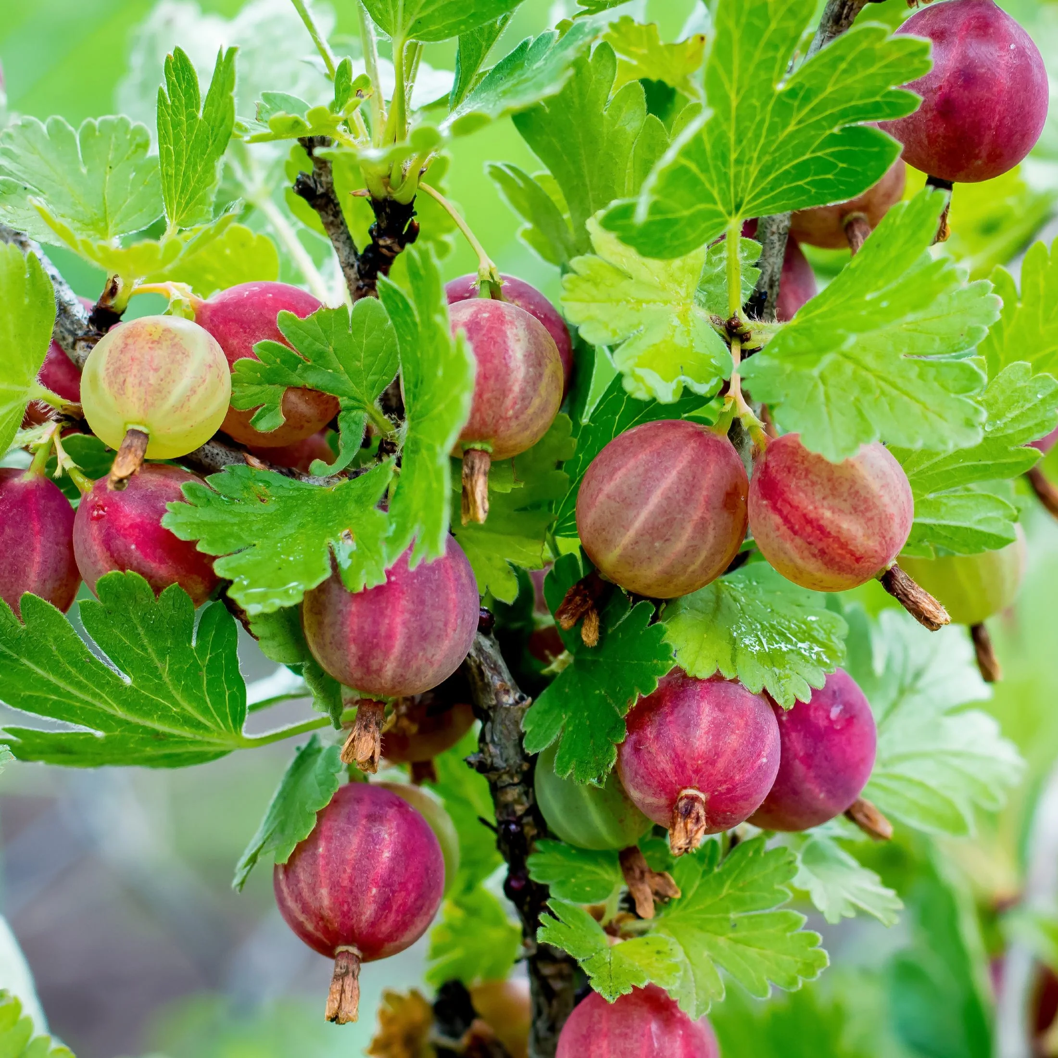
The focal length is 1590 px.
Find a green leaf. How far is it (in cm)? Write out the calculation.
Position in the image: (426, 404)
Endpoints: (426, 249), (426, 557)
Size in the image = 557 − 249 = 308 px
True size ≈ 2.8 cm
Distance from the camera = focal length × true size / size in the image = 1590 × 2.8 / 308 = 14.5 cm
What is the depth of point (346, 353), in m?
0.159
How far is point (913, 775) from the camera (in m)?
0.215
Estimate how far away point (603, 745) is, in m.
0.165
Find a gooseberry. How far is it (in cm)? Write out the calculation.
Position in the image: (360, 885)
Endpoints: (328, 1020), (385, 789)
Size in the image = √((385 − 328)² + (1020 − 789)²) = 238 px
True size ≈ 2.6 cm
Distance from the camera = focal length × true size / size in the image = 1590 × 2.6 / 238 = 17.4 cm
